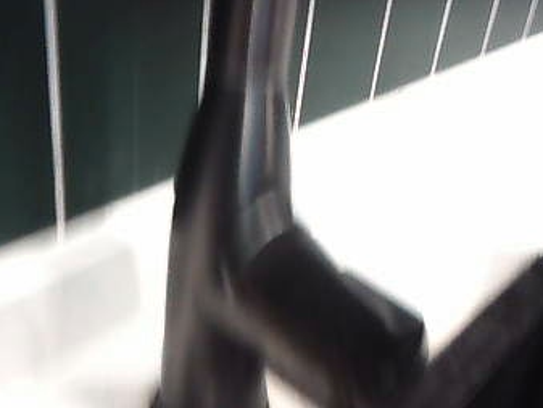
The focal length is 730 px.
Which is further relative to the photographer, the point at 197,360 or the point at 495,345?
the point at 495,345

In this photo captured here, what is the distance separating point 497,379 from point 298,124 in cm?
16.9

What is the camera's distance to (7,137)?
0.260m

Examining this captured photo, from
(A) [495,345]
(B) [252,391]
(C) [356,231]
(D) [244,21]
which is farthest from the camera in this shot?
(C) [356,231]

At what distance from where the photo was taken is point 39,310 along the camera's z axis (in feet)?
0.923

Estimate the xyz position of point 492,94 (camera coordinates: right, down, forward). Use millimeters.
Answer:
(174, -86, 585)

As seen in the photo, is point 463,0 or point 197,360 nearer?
point 197,360

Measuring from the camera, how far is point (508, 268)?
0.419m

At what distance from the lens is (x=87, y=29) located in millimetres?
273

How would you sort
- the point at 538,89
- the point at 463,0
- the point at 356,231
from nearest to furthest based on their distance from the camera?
the point at 356,231
the point at 463,0
the point at 538,89

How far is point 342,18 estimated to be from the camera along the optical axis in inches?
15.88

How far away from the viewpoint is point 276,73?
223mm

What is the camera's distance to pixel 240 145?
0.744 feet

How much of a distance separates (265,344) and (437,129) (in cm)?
34.1

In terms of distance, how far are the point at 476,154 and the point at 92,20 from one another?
14.04 inches

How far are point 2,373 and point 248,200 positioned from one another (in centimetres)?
12.4

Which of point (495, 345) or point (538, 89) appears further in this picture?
point (538, 89)

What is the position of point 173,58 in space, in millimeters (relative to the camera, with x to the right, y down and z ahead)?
(-42, -62, 316)

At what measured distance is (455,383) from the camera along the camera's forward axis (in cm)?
32.2

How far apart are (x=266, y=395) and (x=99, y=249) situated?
9.0cm

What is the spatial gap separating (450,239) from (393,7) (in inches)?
5.60

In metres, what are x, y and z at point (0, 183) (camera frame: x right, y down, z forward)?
(-0.098, -0.008, 0.265)

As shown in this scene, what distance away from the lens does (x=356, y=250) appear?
418 mm
